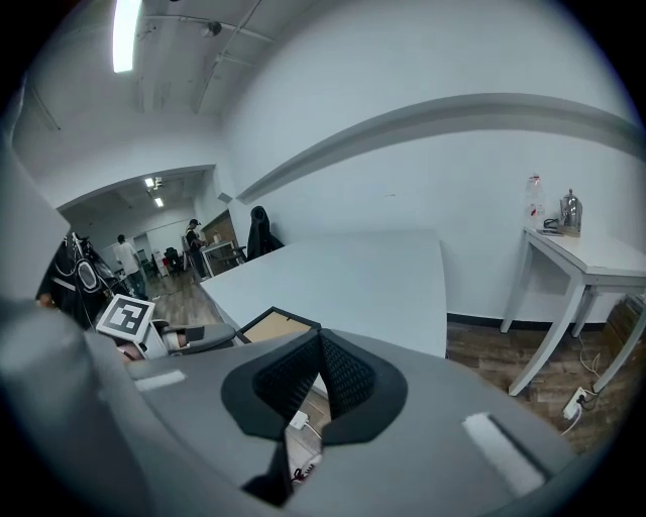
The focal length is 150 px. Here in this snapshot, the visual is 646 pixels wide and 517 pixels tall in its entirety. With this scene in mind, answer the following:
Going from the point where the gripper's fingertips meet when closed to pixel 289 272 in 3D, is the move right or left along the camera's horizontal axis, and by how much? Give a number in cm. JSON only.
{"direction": "left", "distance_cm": 13.5}

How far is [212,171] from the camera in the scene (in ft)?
6.689

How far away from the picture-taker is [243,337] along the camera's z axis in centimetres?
27.1

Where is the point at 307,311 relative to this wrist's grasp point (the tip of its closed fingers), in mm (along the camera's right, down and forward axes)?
(-33, 76, 237)

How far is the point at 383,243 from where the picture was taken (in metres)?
0.740

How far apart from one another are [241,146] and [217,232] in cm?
313.2

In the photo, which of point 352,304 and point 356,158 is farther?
point 356,158

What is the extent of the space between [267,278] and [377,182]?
0.940 meters

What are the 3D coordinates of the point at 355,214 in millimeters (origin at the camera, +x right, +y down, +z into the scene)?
(250, -333, 1173)

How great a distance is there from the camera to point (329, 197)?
126.5 centimetres

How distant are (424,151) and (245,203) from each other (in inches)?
93.36

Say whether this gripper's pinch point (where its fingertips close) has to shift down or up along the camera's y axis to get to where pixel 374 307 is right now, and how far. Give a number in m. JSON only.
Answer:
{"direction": "down", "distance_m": 0.058}

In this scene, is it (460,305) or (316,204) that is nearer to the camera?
(460,305)

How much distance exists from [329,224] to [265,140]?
3.629 feet

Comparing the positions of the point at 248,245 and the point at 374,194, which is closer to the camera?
the point at 374,194

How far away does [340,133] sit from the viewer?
869 mm

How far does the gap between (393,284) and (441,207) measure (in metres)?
0.767

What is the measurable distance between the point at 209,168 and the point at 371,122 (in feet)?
8.279

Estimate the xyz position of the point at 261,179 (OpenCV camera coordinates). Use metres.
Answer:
(-0.717, -0.889, 1.572)

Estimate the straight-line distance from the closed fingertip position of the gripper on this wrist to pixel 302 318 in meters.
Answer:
0.218

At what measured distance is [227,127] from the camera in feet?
5.446

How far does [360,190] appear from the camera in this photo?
1.075m

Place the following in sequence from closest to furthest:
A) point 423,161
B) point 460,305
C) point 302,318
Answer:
point 302,318 → point 423,161 → point 460,305

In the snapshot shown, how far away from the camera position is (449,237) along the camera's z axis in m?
0.805

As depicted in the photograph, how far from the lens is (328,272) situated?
0.536m

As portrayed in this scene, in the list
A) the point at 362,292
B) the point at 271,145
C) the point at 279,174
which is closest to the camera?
the point at 362,292

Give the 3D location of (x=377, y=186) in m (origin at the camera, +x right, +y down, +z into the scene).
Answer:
(0.372, -0.496, 0.990)
